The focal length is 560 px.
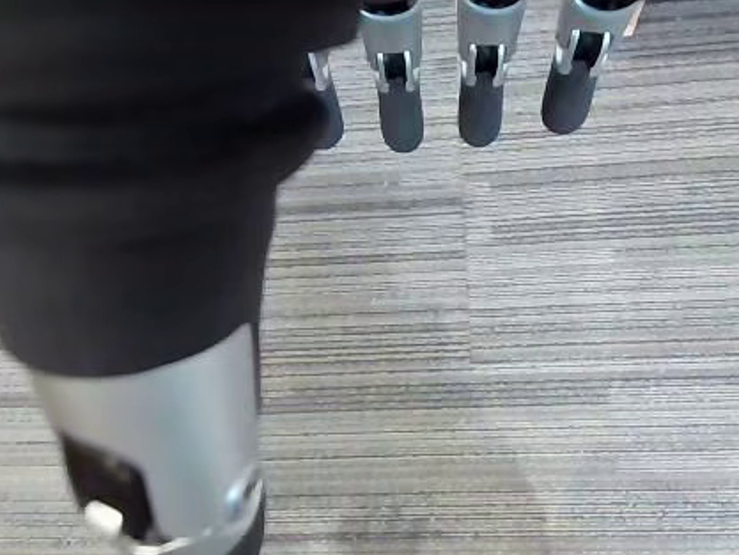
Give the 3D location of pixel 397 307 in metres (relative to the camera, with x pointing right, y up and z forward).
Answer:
(0.027, -0.028, 0.520)

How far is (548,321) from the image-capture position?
49.2 cm

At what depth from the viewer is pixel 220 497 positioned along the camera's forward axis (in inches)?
3.11

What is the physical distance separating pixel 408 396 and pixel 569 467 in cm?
14.4

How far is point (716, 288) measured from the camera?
1.566 feet

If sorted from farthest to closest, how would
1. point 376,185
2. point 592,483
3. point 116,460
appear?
point 376,185, point 592,483, point 116,460

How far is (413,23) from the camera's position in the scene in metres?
0.139

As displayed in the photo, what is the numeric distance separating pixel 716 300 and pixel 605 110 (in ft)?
0.711

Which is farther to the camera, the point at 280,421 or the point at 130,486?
the point at 280,421

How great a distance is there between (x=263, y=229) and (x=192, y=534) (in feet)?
0.148

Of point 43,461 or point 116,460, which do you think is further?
point 43,461

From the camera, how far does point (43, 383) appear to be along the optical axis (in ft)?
0.215

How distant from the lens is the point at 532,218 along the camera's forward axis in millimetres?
525

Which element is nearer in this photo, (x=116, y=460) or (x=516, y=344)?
(x=116, y=460)

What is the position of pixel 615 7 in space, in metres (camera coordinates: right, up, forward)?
(0.053, 0.058, 0.114)

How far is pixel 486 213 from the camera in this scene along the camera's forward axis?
1.755 ft

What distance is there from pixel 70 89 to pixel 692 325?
526 millimetres

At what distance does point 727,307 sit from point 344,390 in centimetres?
34.5

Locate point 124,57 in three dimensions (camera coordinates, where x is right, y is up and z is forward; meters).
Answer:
(-0.020, 0.018, 0.047)

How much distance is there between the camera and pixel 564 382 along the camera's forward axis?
1.556ft

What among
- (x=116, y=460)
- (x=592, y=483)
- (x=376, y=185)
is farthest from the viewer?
(x=376, y=185)

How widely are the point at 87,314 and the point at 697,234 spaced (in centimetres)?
54.9

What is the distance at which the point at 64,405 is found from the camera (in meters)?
0.065
